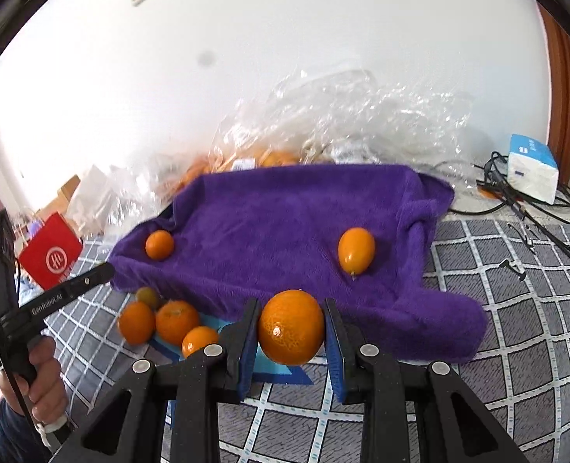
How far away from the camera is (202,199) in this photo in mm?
374

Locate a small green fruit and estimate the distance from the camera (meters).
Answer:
(148,296), 0.213 meters

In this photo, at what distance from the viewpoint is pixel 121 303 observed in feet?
0.793

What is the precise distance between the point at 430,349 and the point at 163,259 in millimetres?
295

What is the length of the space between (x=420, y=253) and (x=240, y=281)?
15.8 centimetres

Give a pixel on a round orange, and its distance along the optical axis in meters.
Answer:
(159, 245), 0.270 meters

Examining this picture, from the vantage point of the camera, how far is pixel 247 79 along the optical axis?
390mm

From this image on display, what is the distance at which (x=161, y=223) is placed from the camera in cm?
30.5

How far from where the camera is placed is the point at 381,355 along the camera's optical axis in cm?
7.1

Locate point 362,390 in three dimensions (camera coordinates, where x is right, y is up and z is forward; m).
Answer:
(0.025, -0.050, 0.062)

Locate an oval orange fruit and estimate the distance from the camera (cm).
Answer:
(357,250), 18.4 cm

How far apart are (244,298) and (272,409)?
3.22 inches

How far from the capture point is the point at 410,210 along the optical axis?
181mm

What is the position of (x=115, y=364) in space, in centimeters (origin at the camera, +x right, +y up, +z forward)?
(-17.3, -13.1, 17.0)

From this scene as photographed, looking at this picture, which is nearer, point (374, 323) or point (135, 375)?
point (135, 375)

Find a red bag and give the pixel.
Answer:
[51,257]

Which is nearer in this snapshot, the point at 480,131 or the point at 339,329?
the point at 339,329

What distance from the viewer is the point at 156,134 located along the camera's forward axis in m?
0.519

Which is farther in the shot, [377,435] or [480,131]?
[480,131]

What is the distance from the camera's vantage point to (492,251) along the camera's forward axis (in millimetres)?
163

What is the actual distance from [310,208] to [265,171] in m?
0.098

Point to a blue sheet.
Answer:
(212, 324)
